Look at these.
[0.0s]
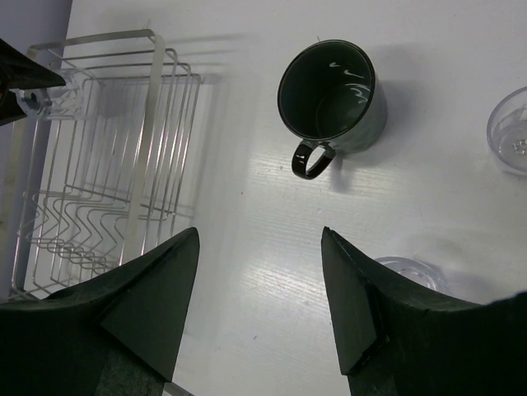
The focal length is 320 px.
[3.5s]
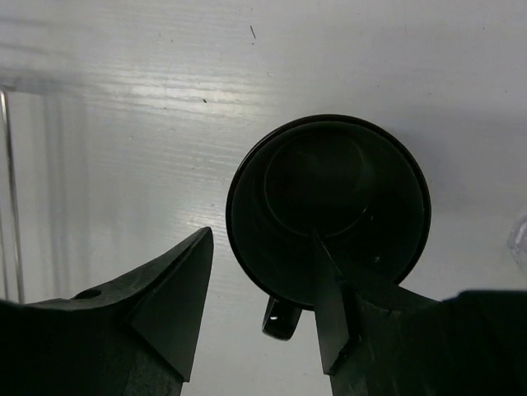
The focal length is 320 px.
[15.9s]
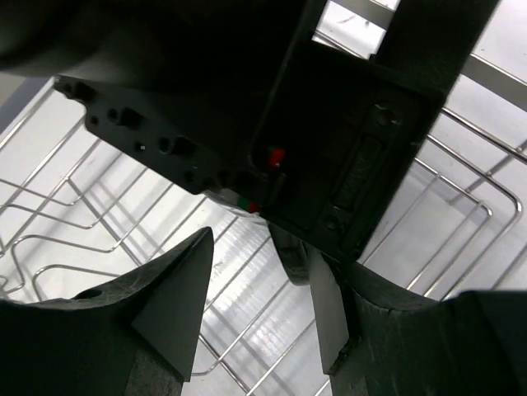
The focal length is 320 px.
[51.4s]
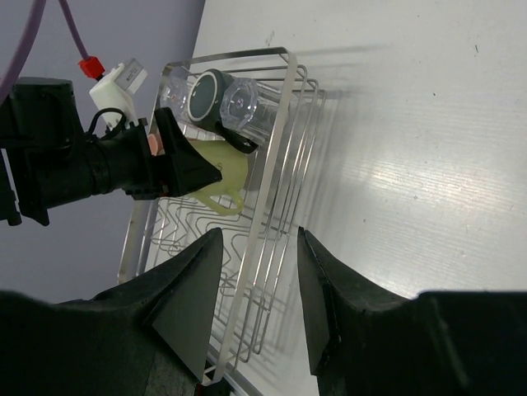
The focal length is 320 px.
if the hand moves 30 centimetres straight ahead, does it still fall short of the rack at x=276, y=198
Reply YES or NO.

NO

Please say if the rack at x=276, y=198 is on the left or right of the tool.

Right

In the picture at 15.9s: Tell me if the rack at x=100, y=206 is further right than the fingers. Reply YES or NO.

NO

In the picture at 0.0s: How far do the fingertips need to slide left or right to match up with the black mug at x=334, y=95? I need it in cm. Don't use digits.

Eight centimetres to the right

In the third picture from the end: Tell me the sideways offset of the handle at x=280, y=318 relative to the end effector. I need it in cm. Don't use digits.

One centimetre to the right

